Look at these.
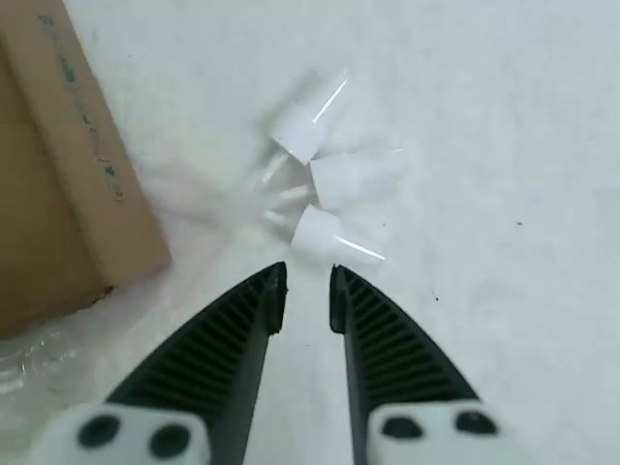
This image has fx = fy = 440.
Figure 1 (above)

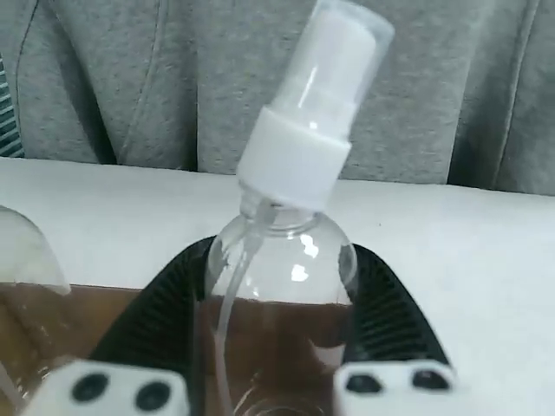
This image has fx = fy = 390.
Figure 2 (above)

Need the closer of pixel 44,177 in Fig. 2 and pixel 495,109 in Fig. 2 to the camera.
Pixel 495,109 in Fig. 2.
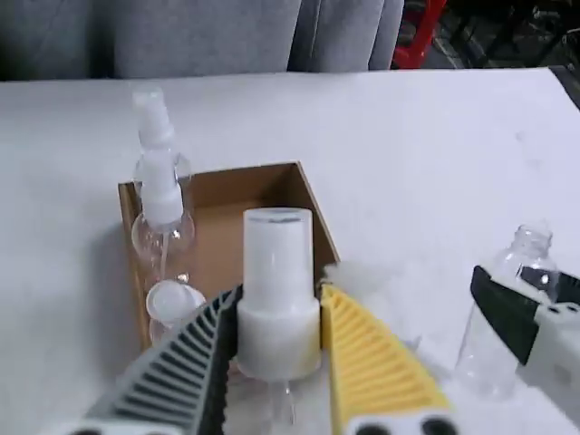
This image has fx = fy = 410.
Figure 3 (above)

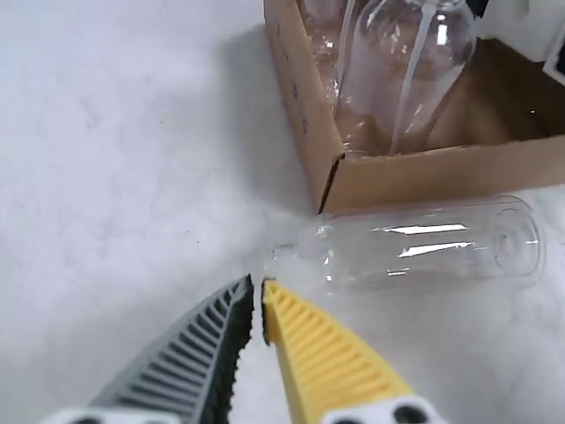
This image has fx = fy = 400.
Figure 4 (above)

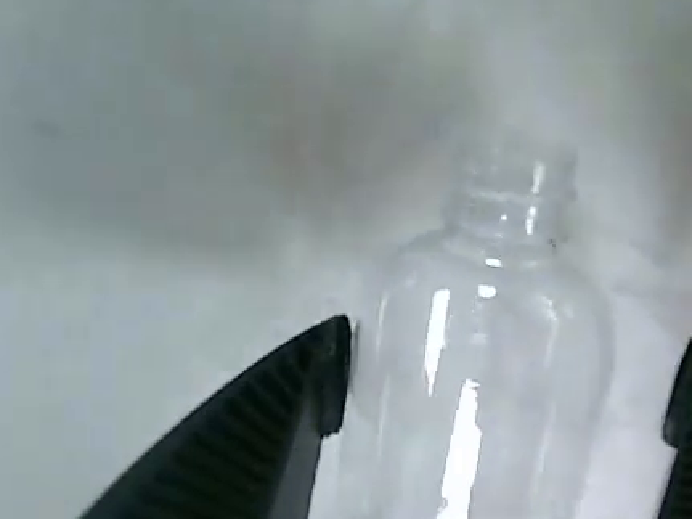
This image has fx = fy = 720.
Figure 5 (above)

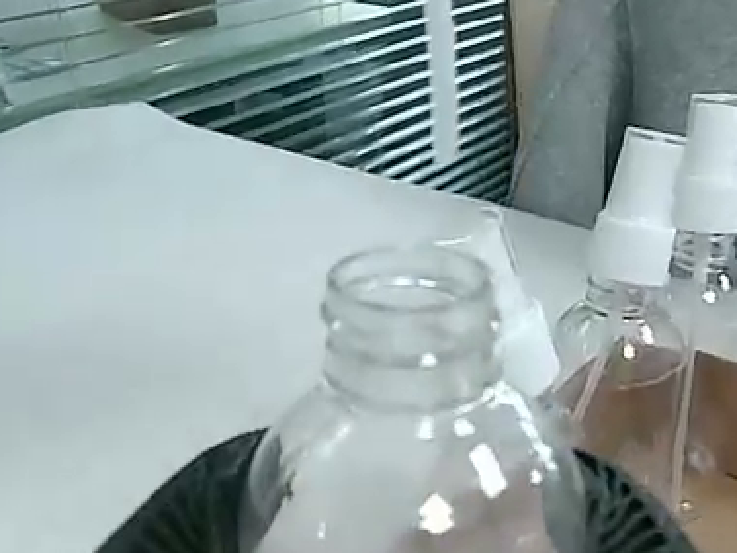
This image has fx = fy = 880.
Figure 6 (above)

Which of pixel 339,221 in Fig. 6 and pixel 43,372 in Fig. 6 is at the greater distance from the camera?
Pixel 339,221 in Fig. 6.
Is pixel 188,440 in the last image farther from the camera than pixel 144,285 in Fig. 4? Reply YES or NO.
YES.
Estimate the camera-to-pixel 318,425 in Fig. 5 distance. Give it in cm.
12.0 cm.
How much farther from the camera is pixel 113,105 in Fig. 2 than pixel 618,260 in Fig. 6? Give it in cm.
6.3 cm.
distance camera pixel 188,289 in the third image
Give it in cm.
18.5 cm.
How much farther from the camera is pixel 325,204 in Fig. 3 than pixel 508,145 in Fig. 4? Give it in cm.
24.2 cm.
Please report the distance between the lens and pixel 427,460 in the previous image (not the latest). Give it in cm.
15.8 cm.
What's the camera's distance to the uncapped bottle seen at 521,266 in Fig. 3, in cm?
23.2 cm.
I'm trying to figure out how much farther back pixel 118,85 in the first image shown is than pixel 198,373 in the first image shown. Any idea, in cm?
14.1 cm.
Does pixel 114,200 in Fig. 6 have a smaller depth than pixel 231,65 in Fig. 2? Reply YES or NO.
NO.
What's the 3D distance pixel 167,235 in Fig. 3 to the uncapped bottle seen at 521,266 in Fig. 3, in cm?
20.4 cm.
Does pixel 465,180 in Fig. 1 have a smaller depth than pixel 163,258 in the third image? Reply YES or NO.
YES.
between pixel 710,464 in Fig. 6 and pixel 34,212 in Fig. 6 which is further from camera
Pixel 34,212 in Fig. 6.
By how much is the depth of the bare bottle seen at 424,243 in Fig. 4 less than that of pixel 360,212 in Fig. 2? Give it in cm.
6.8 cm.
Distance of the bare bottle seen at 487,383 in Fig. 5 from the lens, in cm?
15.1 cm.
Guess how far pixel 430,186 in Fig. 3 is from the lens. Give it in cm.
45.6 cm.
